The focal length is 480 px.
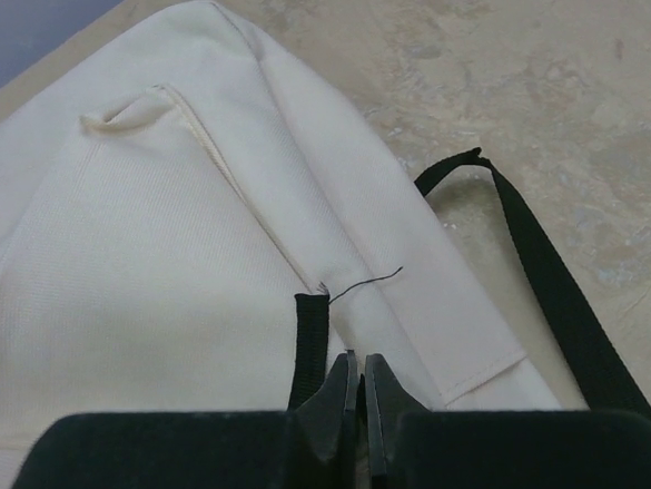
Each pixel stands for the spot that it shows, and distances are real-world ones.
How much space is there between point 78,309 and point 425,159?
192 mm

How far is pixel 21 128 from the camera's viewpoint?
228 mm

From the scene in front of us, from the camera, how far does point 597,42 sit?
0.893ft

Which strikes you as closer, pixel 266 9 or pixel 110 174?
pixel 110 174

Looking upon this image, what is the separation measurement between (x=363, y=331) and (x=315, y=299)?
2.0cm

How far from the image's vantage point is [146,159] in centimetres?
19.8

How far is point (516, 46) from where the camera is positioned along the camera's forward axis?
286mm

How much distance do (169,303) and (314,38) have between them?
8.91 inches

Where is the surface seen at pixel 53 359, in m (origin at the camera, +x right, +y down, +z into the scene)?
(-0.096, 0.041, 0.180)

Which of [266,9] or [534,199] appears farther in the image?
[266,9]

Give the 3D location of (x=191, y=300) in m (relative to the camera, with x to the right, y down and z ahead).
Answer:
(-0.047, 0.020, 0.176)

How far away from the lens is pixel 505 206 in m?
0.254

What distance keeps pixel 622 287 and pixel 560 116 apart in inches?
4.05

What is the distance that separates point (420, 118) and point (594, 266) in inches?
5.14

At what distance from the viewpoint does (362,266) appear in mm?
178

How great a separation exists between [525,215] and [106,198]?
19.9 cm

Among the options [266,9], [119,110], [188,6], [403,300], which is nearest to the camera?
[403,300]

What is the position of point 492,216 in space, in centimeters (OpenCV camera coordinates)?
(9.2, -1.5, 25.9)

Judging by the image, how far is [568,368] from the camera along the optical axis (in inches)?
8.90

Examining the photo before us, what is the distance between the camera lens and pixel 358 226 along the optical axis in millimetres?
192

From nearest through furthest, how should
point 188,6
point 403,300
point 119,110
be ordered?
point 403,300 → point 119,110 → point 188,6

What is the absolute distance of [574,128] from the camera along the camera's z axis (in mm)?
260
